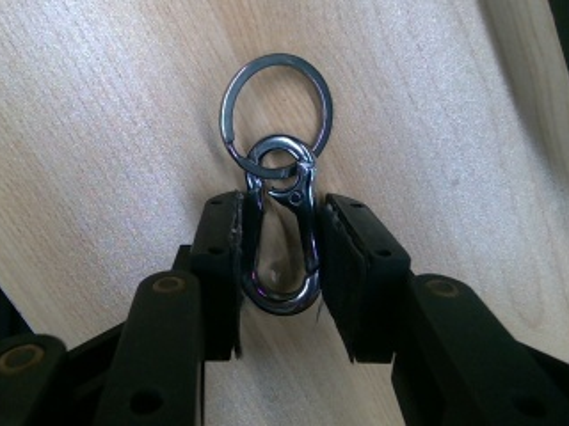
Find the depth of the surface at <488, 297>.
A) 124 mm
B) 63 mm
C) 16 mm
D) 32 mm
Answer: A)
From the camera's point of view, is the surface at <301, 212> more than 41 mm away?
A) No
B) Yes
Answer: B)
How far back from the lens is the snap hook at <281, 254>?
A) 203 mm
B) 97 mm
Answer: B)
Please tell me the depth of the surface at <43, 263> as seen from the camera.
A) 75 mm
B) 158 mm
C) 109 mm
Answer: C)
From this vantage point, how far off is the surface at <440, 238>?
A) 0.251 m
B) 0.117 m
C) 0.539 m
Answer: B)
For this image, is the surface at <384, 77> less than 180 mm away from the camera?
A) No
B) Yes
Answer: B)
